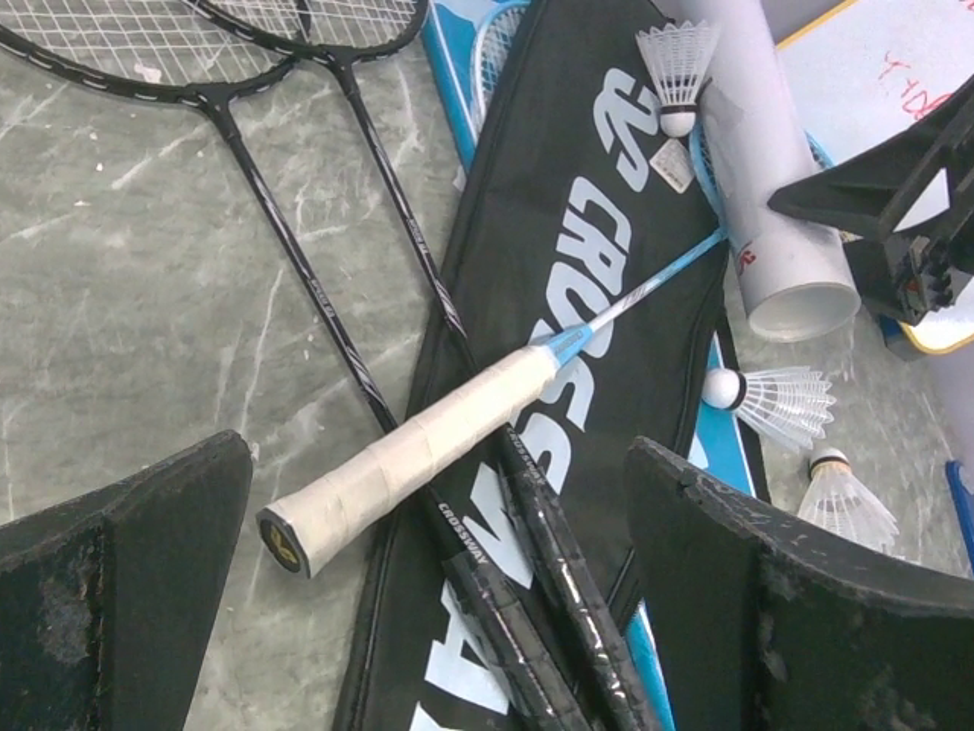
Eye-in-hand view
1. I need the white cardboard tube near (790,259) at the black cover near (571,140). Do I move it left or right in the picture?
left
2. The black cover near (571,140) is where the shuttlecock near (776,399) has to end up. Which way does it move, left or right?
left
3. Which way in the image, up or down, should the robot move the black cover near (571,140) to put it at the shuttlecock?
down
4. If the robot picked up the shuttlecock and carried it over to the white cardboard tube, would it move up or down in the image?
up
